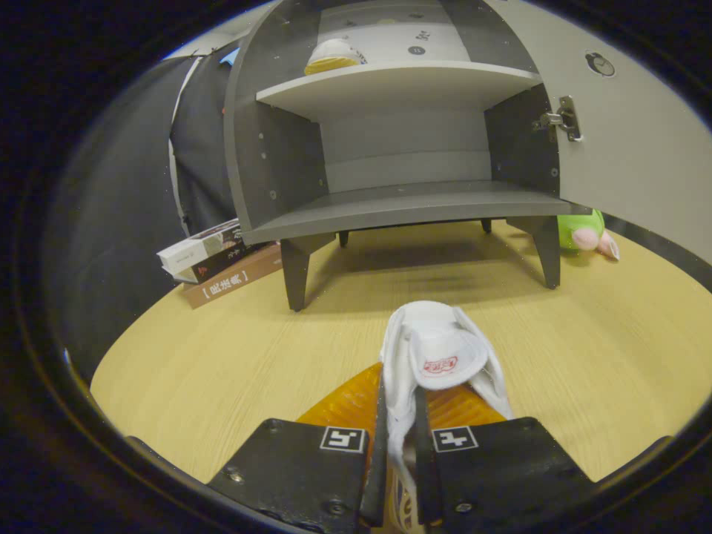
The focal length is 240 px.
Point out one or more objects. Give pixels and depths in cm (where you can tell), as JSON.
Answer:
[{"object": "wood-grain floor", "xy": [225, 356], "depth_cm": 22.7}, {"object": "soft white slipper", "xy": [433, 356]}, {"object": "shoe cabinet", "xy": [395, 148], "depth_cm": 40.8}, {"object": "green plush toy", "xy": [585, 233], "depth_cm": 22.5}]

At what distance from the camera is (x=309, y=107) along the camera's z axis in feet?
0.936

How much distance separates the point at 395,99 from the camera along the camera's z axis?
290 millimetres

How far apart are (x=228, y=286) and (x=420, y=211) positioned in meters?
0.374

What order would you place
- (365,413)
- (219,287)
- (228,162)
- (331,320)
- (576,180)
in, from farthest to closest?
1. (219,287)
2. (331,320)
3. (228,162)
4. (576,180)
5. (365,413)

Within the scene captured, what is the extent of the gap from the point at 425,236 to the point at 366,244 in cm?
12.3

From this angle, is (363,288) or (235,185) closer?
(235,185)

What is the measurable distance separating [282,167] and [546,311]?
378 millimetres

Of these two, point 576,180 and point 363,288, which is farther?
point 363,288

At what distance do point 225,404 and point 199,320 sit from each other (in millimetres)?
212

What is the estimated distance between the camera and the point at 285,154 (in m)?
0.293

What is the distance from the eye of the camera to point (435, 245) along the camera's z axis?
0.418 meters

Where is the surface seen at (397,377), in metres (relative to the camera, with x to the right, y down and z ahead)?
(0.020, 0.068, 0.114)

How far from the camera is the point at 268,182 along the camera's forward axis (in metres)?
0.259

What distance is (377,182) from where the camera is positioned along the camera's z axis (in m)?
0.447

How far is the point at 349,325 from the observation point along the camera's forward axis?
25.0 centimetres

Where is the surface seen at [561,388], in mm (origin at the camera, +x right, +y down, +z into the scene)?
(146, 106, 102)

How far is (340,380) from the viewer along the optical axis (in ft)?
0.583
